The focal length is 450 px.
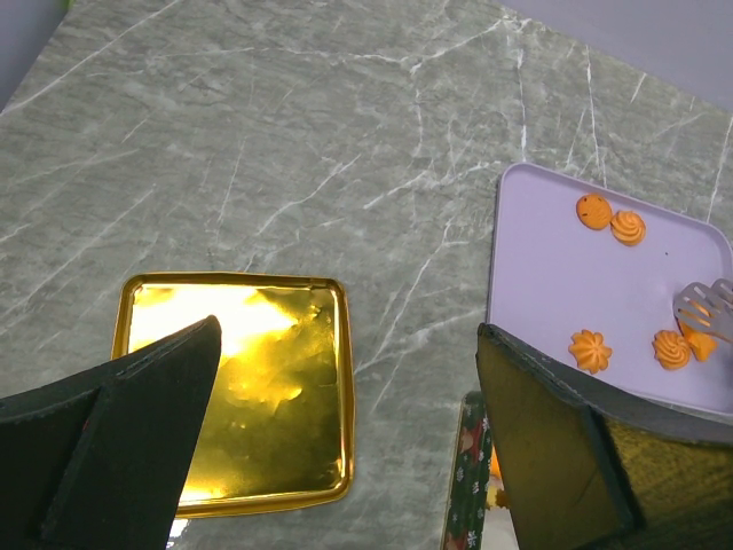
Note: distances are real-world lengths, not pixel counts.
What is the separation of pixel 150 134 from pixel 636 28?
1.908 feet

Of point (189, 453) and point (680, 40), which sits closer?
point (189, 453)

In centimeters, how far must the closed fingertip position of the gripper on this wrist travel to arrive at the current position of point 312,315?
23.0

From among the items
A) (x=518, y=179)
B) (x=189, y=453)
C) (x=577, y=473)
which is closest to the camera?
(x=577, y=473)

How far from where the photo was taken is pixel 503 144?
1.612 feet

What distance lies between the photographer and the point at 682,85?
60.2 centimetres

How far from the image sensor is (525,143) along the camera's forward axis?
0.50 meters

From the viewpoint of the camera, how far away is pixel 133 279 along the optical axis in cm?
34.4

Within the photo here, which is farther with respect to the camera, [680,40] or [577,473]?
[680,40]

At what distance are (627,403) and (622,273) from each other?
0.46 metres

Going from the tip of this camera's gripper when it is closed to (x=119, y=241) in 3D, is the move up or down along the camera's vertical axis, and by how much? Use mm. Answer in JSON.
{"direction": "up", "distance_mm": 47}

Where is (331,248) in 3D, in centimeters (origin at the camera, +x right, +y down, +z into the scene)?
(-3.0, -2.7, 40.4)

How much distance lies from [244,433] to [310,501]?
0.07 meters

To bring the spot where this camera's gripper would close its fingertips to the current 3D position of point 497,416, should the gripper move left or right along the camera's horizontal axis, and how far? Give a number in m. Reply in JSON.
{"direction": "right", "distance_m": 0.043}

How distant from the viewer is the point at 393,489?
0.36 meters

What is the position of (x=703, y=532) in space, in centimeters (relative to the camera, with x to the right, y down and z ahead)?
(4.1, 3.1, 5.4)

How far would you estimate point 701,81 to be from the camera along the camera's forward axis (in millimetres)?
596

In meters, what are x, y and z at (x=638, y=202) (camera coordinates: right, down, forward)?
(0.314, -0.087, 0.509)

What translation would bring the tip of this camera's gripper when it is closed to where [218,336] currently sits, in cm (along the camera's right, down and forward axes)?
(-4.4, 0.2, 0.3)

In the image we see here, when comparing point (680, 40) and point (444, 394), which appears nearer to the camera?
point (444, 394)

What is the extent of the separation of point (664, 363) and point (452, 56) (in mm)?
403

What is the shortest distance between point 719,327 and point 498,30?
420mm

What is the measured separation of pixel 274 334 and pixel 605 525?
31.6cm

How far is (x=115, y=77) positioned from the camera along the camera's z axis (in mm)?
395

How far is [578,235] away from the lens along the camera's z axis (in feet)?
1.58

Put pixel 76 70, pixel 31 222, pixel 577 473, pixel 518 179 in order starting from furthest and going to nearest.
pixel 518 179 → pixel 76 70 → pixel 31 222 → pixel 577 473

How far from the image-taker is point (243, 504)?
1.063 ft
